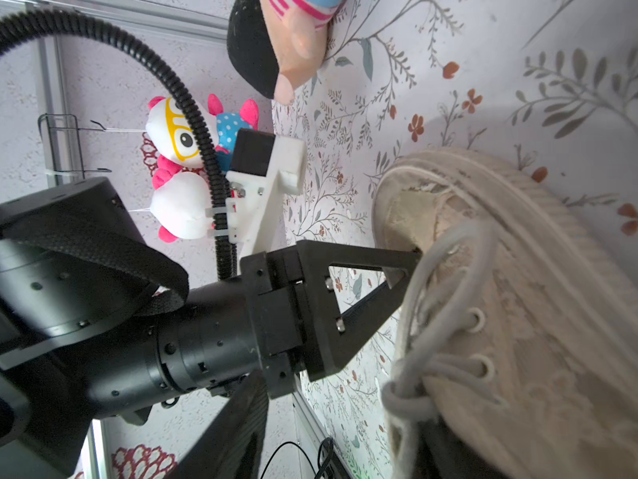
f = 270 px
Relative to the jaws, the side-to-side position of the shoelace is 0.8 inches to the right.
